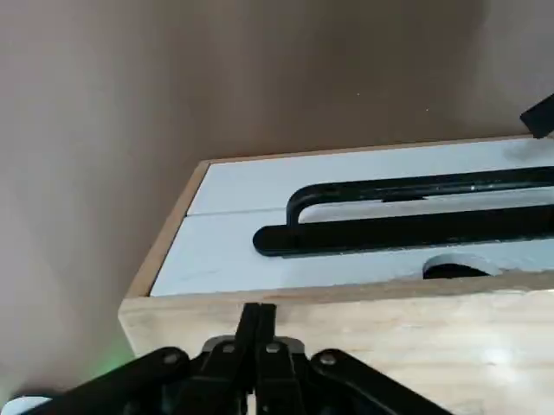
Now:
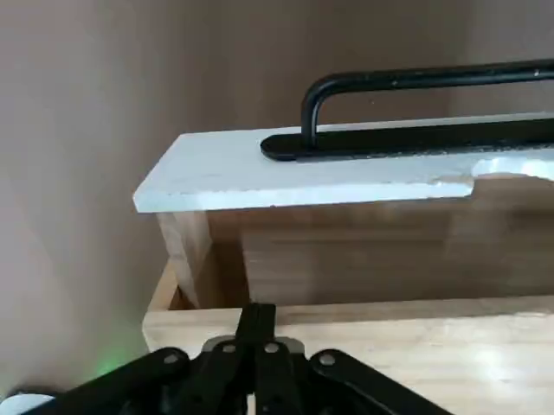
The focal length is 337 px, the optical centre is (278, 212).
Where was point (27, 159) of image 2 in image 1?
[21, 160]
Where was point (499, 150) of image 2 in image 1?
moved
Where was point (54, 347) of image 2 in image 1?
[53, 349]
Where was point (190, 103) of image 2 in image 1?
[179, 100]
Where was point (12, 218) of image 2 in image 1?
[9, 219]
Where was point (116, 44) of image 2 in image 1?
[104, 44]
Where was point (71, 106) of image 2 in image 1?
[63, 107]
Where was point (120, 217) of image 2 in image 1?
[114, 216]
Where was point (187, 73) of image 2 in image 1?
[174, 70]
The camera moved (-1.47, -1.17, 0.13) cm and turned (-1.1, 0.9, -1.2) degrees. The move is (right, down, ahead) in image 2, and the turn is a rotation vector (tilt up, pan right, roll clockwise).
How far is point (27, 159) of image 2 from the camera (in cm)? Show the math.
In image 1: (21, 160)
Lens distortion: small
With the camera's turn undone = (21, 160) rotated by (1.1, -0.9, 1.2) degrees = (13, 147)
Shift in x = 13 − 27 = -14 px
Pixels from centre = 13 − 278 = -265 px
Depth = (focal length × move right − pixels from centre × move ahead) / shift = (337 × (-1.47) − (-265) × 0.13) / (-14) = (-495.39 − (-34.45)) / (-14) = -460.94 / (-14) = 32.9 cm
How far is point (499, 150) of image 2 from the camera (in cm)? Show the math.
In image 1: it moved, so can't triangulate
Depth by eye ≈ 12.2 cm
